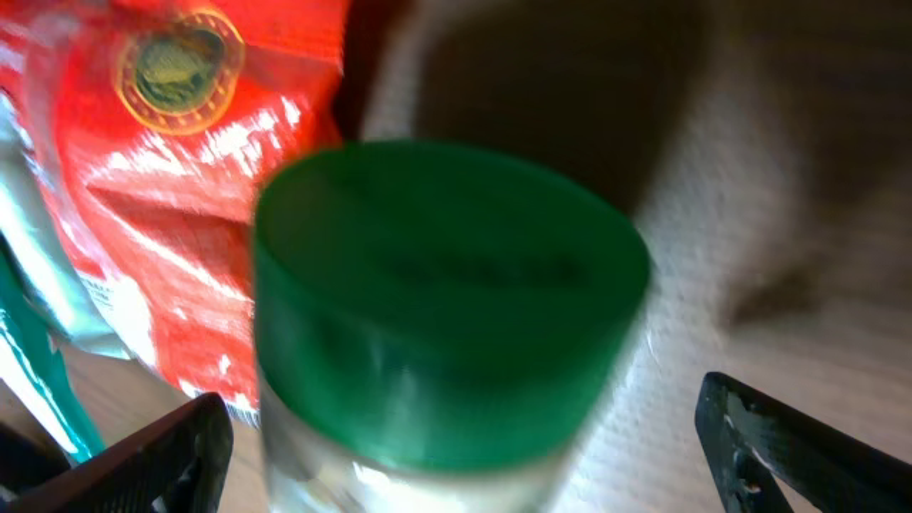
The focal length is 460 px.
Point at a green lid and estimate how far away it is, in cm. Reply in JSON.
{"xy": [453, 271], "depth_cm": 7.2}
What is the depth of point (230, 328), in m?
0.129
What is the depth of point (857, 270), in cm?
8.8
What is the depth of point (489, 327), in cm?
6.6
